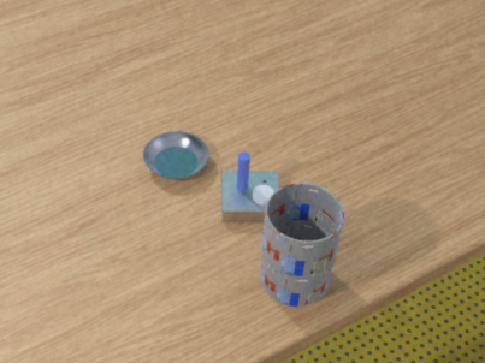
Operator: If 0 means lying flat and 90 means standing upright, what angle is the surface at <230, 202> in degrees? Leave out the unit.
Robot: 0
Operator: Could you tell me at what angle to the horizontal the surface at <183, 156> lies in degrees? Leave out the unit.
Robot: 0
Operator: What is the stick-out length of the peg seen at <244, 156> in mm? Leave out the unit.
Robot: 55
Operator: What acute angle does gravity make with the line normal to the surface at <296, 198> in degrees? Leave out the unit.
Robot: 90
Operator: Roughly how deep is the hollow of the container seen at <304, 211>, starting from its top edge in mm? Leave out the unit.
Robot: 116
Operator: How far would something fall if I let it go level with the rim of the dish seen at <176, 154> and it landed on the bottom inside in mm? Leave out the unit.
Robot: 14
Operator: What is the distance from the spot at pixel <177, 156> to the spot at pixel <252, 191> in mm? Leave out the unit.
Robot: 122
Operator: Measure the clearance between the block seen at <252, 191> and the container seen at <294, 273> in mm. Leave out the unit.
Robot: 45
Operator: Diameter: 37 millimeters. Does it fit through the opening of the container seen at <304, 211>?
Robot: yep
